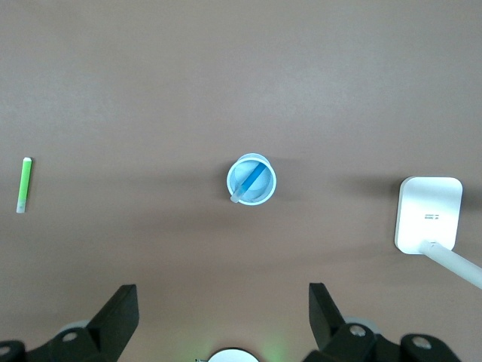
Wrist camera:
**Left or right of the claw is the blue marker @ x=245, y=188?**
right

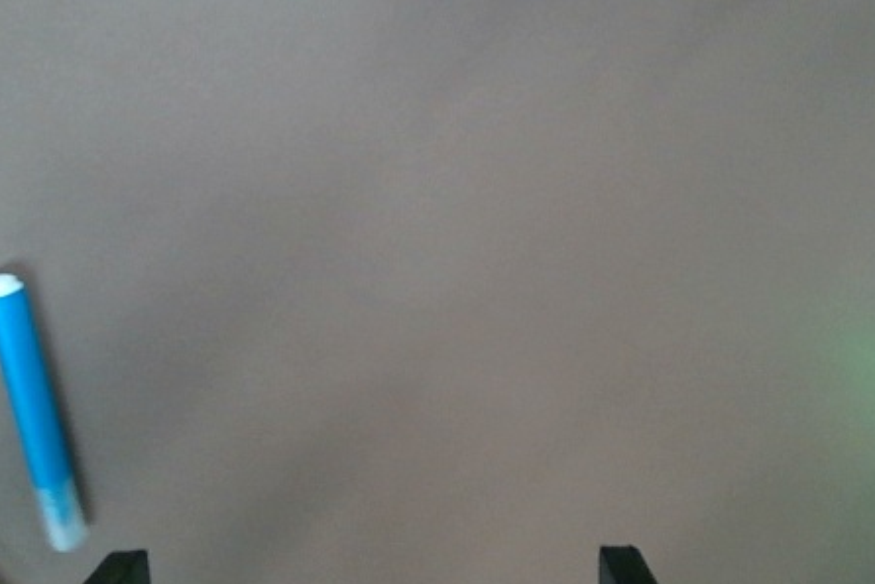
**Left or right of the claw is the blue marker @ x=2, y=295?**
left

